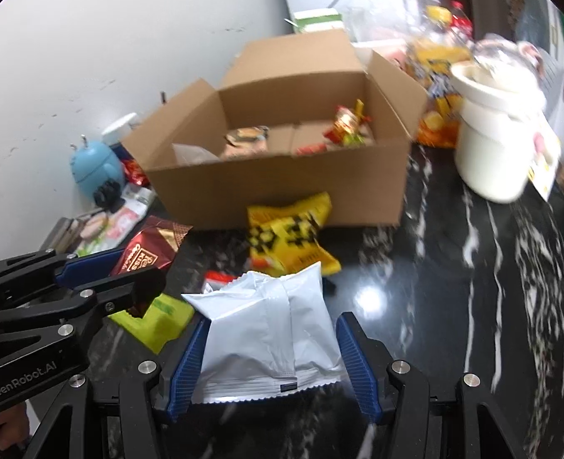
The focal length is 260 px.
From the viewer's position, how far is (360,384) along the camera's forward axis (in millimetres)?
74

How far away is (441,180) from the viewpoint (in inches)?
9.97

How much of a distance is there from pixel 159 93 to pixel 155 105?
30mm

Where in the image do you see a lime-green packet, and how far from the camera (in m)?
(155, 318), 0.193 m

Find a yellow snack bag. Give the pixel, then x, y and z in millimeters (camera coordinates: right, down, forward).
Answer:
(292, 235), at (8, 5, 188)

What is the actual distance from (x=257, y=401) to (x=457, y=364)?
0.14 m

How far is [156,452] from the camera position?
0.119 ft

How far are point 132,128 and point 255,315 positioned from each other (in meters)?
0.43

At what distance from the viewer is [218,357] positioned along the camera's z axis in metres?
0.09

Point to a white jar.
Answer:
(496, 140)

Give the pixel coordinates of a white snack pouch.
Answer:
(267,331)

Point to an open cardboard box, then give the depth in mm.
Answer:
(280, 181), 199 mm

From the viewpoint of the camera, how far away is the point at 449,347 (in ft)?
0.46

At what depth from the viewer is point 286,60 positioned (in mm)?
372

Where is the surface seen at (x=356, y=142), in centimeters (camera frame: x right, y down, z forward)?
(8.9, -10.4, 28.6)

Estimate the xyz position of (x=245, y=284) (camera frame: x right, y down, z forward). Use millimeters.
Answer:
(-17, 25, 114)

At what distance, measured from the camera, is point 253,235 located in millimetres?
202

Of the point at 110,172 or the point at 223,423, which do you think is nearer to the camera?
the point at 223,423

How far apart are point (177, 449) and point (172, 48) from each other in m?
0.72

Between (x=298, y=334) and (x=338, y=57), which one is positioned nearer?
(x=298, y=334)

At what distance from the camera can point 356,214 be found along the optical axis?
0.22 m

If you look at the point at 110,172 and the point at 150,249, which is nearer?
the point at 150,249
